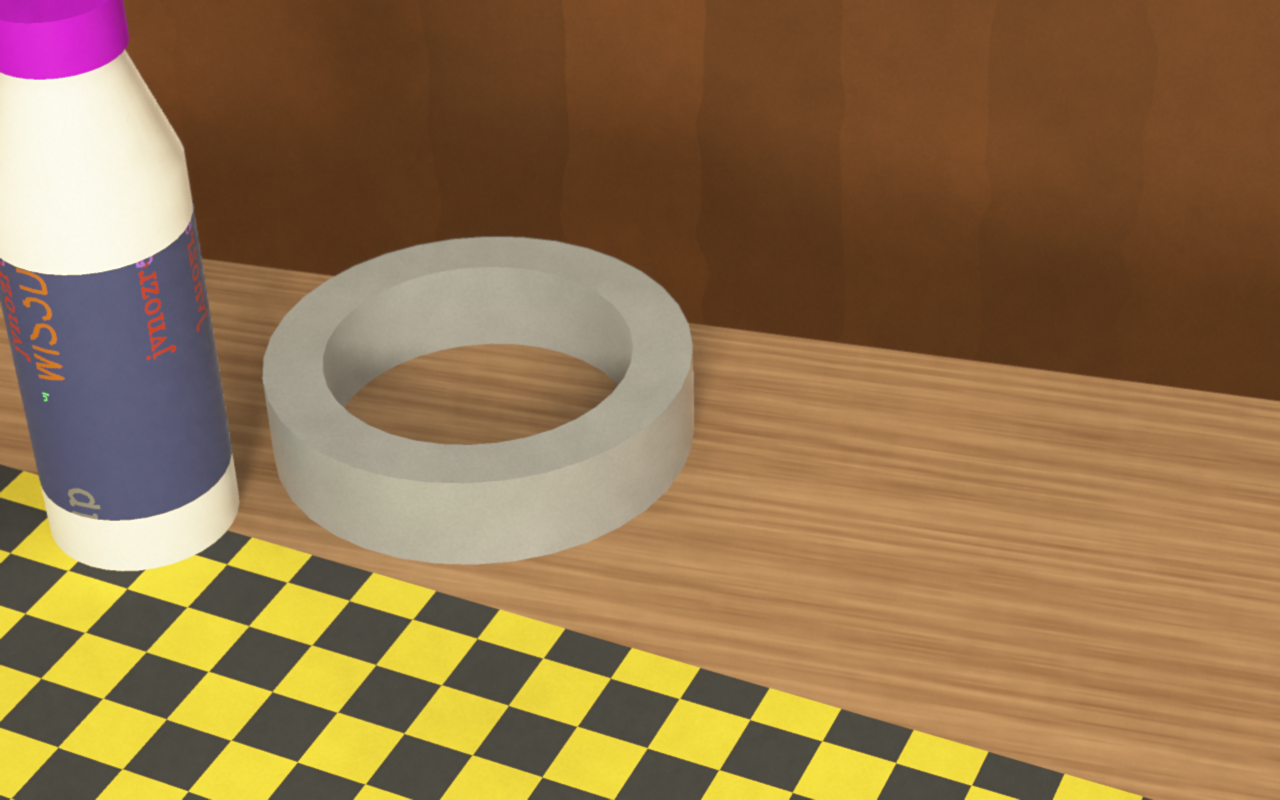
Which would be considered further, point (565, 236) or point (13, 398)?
point (565, 236)

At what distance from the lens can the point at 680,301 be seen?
3.096ft

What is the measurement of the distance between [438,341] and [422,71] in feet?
0.957

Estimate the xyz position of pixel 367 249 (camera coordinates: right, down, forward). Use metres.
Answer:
(-0.107, -0.059, 0.970)

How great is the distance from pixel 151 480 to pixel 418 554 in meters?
0.064

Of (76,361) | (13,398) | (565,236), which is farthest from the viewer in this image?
(565,236)

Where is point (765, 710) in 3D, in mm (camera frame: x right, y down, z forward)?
(27, 67, 532)

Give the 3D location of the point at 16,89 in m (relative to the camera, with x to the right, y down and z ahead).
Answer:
(-0.130, -0.065, 0.514)

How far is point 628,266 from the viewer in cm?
63.3

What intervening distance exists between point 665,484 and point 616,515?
0.018 meters

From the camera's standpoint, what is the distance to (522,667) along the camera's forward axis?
21.48 inches

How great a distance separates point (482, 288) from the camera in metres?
0.638

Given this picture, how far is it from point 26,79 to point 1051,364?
49.2cm

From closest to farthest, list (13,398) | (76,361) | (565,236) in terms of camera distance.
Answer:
(76,361) < (13,398) < (565,236)

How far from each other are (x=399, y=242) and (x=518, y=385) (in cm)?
34.2

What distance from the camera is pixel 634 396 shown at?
0.586 m

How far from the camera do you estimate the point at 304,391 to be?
592 millimetres

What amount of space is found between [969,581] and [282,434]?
16.5 cm

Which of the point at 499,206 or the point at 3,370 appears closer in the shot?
the point at 3,370

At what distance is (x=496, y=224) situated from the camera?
0.946 metres

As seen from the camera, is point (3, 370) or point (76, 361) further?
point (3, 370)

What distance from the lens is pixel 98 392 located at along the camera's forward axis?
1.793 feet

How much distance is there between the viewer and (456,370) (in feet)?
2.097
